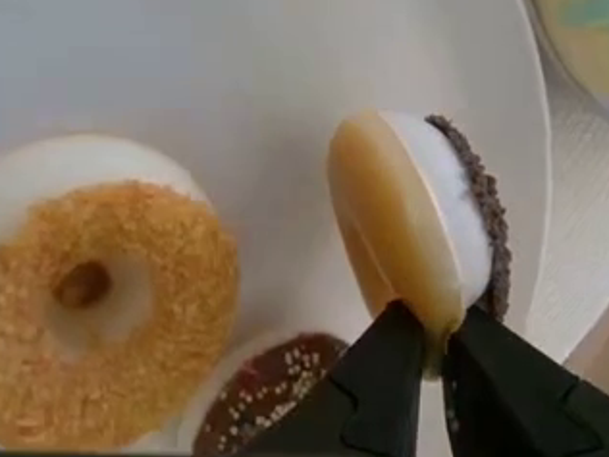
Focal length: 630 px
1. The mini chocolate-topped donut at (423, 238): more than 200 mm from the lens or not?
nope
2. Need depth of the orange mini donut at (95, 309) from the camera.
approximately 103 mm
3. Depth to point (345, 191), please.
approximately 107 mm
